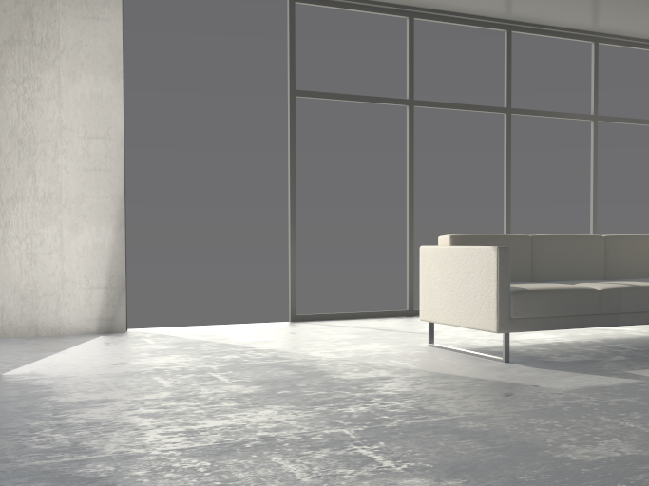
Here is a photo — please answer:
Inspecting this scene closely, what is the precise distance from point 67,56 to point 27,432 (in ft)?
11.5

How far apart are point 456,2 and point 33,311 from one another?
3.90 m

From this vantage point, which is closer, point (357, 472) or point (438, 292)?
point (357, 472)

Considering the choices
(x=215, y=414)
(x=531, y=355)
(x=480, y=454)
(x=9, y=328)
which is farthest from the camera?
(x=9, y=328)

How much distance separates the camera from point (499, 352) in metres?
4.58

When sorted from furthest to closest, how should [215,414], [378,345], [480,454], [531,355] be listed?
[378,345] → [531,355] → [215,414] → [480,454]

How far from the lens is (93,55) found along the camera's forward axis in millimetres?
5733

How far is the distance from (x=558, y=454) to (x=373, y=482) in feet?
1.97

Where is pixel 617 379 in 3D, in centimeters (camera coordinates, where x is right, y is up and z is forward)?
(130, -61, 365)

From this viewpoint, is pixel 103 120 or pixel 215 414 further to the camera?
pixel 103 120

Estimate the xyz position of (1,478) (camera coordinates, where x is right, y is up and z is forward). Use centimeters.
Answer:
(-83, -61, 222)

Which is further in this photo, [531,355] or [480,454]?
[531,355]

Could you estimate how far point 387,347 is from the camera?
484 centimetres

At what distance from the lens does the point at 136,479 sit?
7.16 feet

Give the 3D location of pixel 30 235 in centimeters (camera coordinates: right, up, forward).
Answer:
(-189, 4, 558)

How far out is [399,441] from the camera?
8.36 feet

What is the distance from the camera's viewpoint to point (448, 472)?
2.20 meters

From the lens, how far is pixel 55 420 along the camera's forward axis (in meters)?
2.94

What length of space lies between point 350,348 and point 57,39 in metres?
2.82

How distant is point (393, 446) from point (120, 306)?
12.0ft

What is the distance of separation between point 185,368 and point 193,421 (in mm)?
1243

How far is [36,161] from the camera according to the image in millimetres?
5592

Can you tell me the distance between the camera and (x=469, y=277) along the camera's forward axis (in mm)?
4399
